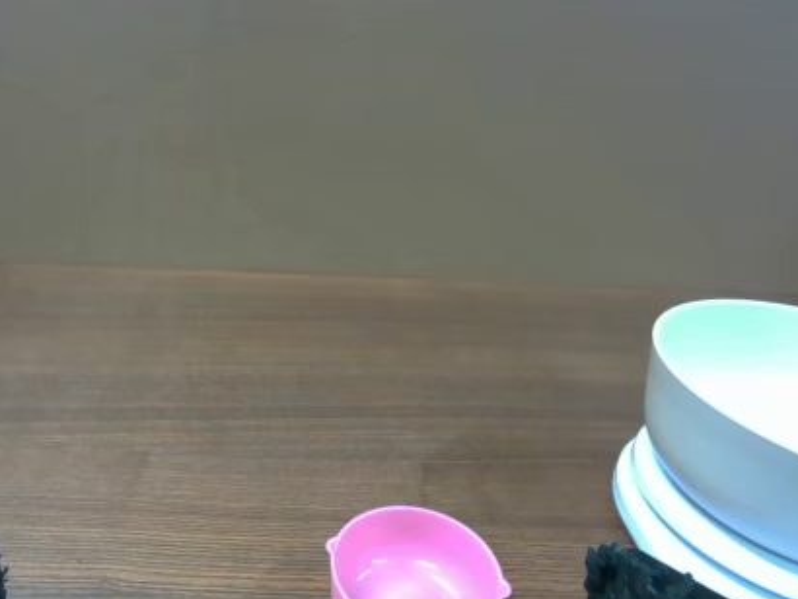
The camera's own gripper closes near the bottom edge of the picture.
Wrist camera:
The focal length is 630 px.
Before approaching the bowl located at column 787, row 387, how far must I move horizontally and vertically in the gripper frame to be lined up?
The in-plane displacement from the gripper axis to the bowl located at column 787, row 387 amounts to 10.6 inches to the right and 4.0 inches down.
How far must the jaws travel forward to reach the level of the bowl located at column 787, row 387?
About 9.3 inches, forward only.
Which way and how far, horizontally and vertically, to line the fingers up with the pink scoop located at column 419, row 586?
2.0 inches to the right and 6.1 inches down to line up with the pink scoop located at column 419, row 586.
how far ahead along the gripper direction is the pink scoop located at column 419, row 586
The pink scoop located at column 419, row 586 is 5.7 inches ahead.
